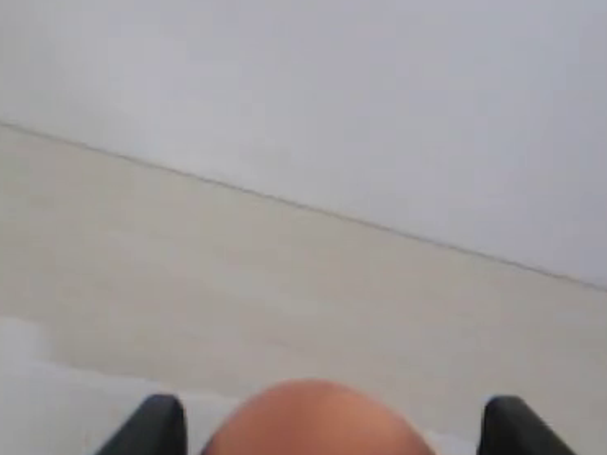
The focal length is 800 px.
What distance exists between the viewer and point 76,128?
51.2 cm

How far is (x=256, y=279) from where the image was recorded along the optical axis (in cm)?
47.1

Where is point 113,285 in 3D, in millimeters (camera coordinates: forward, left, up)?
(458, 106, -33)

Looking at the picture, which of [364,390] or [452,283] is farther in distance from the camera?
[452,283]

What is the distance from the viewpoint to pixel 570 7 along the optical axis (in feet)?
1.16

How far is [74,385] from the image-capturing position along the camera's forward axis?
41.1 centimetres

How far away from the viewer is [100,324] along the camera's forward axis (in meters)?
0.44

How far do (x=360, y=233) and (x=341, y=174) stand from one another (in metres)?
0.05

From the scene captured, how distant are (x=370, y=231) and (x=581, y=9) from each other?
198 millimetres

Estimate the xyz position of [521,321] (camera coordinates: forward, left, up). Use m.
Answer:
(0.466, -0.127, -0.055)

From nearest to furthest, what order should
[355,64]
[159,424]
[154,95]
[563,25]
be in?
[159,424], [563,25], [355,64], [154,95]

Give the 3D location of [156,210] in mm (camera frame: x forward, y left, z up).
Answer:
(500, 90, 10)

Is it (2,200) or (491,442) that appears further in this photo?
(2,200)

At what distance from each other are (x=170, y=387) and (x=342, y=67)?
186 millimetres

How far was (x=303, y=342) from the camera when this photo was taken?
0.44 m

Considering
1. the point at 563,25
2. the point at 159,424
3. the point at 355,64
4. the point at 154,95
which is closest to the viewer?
the point at 159,424

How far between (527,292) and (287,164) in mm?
164

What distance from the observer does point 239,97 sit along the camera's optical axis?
451mm

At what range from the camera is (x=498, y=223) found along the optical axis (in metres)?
0.47

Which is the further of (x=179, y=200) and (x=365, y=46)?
(x=179, y=200)

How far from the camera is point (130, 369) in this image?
42.0 centimetres

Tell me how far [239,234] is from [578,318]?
0.684ft

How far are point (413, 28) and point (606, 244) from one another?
0.574 feet
